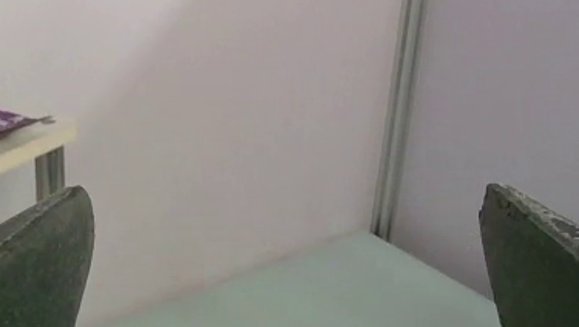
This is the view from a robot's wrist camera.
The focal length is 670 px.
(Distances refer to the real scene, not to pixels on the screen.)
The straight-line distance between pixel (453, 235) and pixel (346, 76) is 13 inches.
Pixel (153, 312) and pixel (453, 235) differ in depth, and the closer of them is pixel (153, 312).
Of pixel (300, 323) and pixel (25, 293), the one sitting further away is pixel (300, 323).
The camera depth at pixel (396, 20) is 42 inches.
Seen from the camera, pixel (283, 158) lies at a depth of 39 inches.
